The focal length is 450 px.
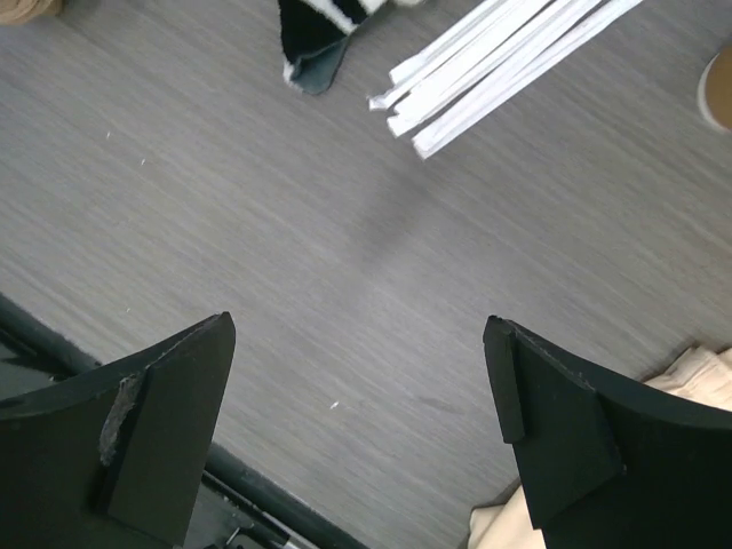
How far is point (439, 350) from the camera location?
0.360 metres

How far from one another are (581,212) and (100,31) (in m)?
0.390

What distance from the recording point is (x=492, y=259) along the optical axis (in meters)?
0.343

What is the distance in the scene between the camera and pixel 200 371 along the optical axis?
122 millimetres

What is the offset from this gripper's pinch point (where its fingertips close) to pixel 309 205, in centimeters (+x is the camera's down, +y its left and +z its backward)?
(-7.1, 4.3, -19.9)

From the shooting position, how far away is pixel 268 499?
40.9 centimetres

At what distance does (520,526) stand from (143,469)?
1.184 feet

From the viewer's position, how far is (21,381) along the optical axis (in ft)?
1.310

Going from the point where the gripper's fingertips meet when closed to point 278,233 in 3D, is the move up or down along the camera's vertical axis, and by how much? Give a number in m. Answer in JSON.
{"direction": "up", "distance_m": 0.050}

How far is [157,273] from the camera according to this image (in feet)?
1.216

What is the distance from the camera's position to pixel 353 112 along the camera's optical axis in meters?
0.333

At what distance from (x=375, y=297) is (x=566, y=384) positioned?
0.871 feet

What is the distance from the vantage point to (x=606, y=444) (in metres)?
0.078

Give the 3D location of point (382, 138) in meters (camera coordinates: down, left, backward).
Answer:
(-0.101, -0.011, -0.334)

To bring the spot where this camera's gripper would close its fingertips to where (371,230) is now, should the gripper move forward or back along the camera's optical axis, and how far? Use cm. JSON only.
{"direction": "forward", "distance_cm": 19.8}

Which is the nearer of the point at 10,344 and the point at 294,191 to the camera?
the point at 294,191

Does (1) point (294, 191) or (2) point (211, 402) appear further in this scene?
(1) point (294, 191)

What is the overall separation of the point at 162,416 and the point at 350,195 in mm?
263

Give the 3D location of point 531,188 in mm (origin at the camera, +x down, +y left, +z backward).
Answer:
(-64, -121, -331)

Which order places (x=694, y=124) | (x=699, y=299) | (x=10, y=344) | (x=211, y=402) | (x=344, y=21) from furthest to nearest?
(x=10, y=344), (x=699, y=299), (x=694, y=124), (x=344, y=21), (x=211, y=402)

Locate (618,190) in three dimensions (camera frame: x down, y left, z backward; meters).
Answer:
(-0.061, -0.183, -0.326)

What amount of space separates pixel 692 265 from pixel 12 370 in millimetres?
573

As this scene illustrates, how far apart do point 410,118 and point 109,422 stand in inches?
11.57

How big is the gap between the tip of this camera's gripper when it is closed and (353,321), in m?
0.214

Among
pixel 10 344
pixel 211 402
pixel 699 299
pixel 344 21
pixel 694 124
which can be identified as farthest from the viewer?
pixel 10 344

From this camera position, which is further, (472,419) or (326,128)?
(472,419)

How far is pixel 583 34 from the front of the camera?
30.7 centimetres
